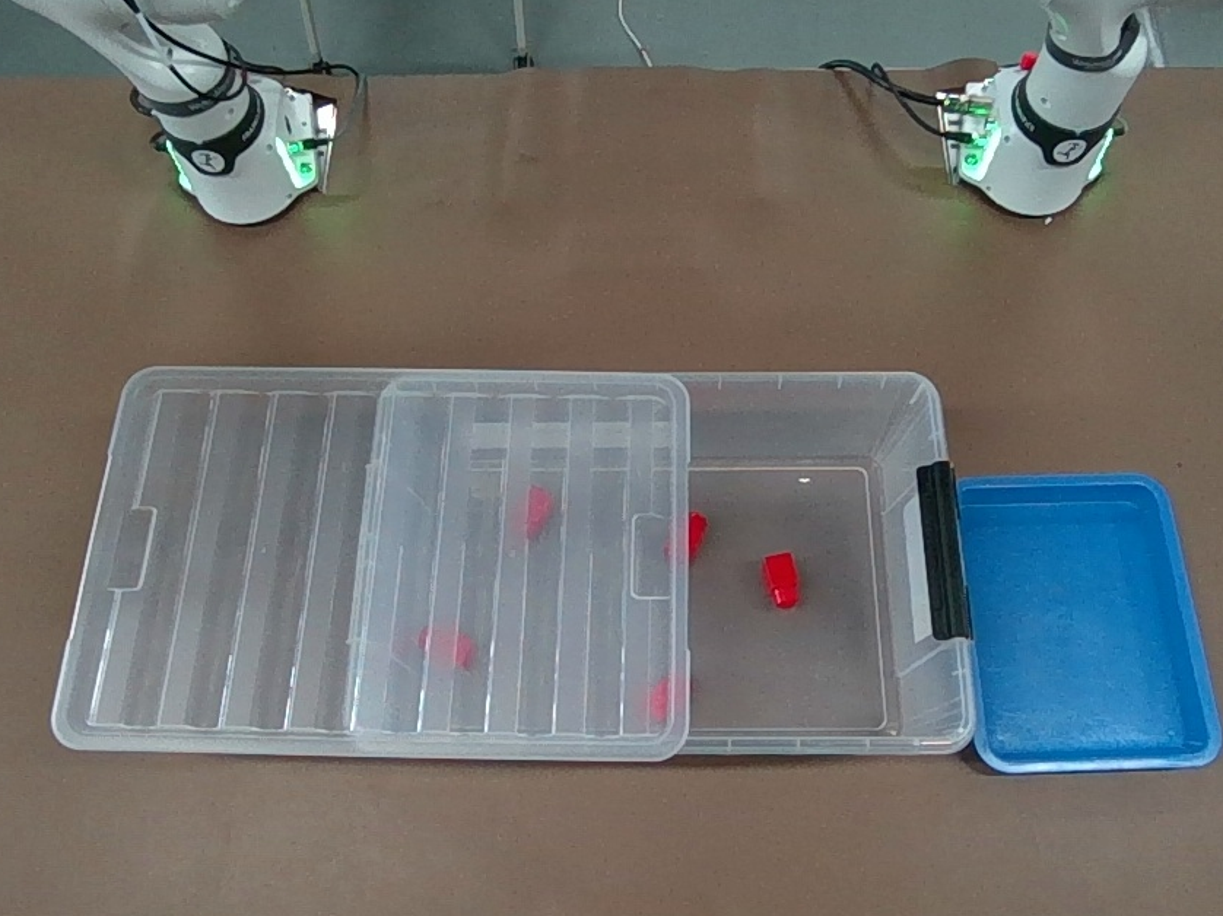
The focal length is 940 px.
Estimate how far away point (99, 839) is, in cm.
102.6
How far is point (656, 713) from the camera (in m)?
0.874
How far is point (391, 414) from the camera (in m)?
0.985
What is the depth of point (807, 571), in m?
1.119
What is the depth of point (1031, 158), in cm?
121.3
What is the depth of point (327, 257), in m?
1.286
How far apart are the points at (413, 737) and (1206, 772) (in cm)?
84.1
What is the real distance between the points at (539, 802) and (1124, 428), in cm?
85.0
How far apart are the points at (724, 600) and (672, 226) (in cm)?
52.6
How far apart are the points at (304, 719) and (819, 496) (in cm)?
63.5
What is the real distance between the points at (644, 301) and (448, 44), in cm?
166.9
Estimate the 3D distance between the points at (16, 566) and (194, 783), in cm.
35.9
